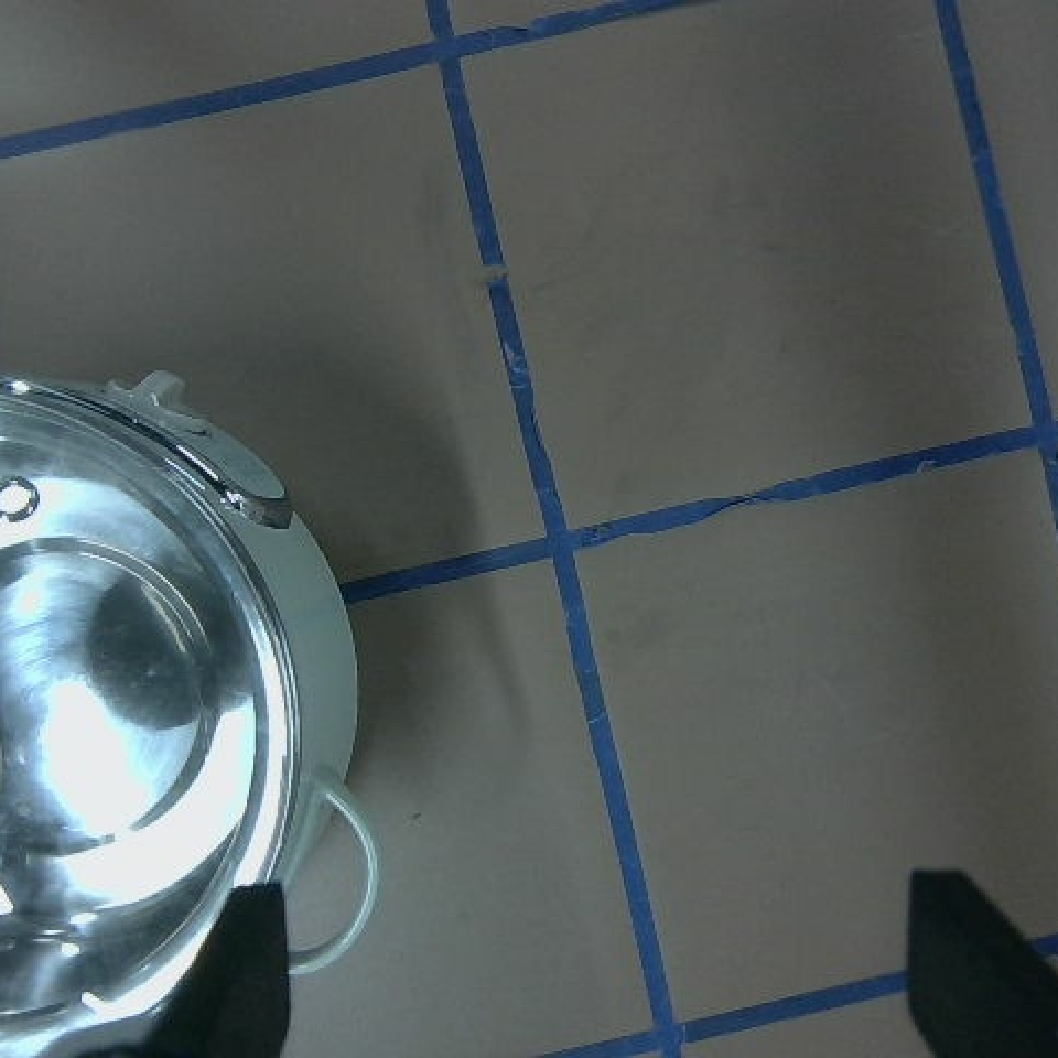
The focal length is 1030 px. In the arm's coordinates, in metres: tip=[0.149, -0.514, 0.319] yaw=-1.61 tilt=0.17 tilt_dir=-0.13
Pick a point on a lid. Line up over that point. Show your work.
Lid: at (12, 538)
Where the gripper would land: (533, 693)
Gap right in the picture ≈ -0.204 m
Gap up in the picture ≈ 0.072 m
Picture right, in the arm's axes = (cos(yaw), sin(yaw)) = (cos(-1.61), sin(-1.61)) = (-0.039, -0.999)
Picture up, in the arm's axes = (-sin(yaw), cos(yaw)) = (0.999, -0.039)
Move = gap right · picture right + gap up · picture up = -0.204 · (-0.039, -0.999) + 0.072 · (0.999, -0.039) = (0.080, 0.201) m
Target = tip + move = (0.149, -0.514) + (0.080, 0.201) = (0.229, -0.313) m
Length of the move = √(0.080² + 0.201²) = 0.216 m
Lined up to begin with (within 0.02 m)? 0.216 ≥ 0.02, so no
